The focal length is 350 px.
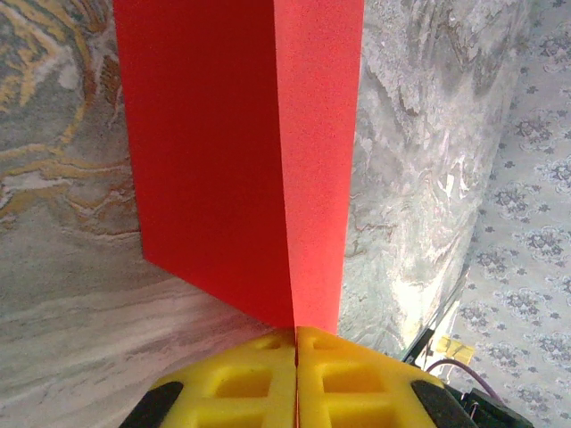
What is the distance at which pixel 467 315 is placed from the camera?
2.208 feet

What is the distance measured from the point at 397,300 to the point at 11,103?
30.5 centimetres

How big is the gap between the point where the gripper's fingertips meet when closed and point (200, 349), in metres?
0.046

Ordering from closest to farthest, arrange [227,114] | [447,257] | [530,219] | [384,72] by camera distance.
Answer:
1. [227,114]
2. [384,72]
3. [447,257]
4. [530,219]

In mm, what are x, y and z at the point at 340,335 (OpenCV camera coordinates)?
(32, 78, 225)

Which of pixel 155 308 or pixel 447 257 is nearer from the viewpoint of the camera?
pixel 155 308

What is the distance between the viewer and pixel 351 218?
0.188 meters

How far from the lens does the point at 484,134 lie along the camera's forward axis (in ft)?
1.309

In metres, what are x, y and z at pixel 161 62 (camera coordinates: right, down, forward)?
(-0.026, -0.030, 0.069)

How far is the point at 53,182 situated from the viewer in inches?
2.81

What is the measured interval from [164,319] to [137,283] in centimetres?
1.7

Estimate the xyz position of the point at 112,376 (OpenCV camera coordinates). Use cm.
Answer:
(-4.9, 4.5, 9.7)

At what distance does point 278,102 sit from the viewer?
2.47 inches

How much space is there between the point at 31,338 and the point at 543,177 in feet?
2.161

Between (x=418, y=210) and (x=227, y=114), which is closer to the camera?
(x=227, y=114)

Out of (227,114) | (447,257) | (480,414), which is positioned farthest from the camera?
(447,257)

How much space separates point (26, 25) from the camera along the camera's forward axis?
0.061m

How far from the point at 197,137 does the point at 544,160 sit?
627 millimetres

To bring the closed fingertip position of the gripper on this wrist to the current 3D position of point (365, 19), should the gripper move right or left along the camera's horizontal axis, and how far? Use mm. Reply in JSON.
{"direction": "right", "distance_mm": 30}

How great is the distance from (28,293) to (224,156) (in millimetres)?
51

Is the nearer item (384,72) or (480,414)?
(384,72)

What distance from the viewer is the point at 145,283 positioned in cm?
9.6

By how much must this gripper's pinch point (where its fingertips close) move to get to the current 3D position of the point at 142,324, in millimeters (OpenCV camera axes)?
(-44, -4, 7)

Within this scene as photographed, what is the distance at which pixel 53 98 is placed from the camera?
6.7cm

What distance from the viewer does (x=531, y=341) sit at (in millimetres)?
613

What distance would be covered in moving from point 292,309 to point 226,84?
0.050m

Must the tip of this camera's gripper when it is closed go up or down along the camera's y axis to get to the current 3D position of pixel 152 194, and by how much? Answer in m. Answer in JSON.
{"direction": "up", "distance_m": 0.040}
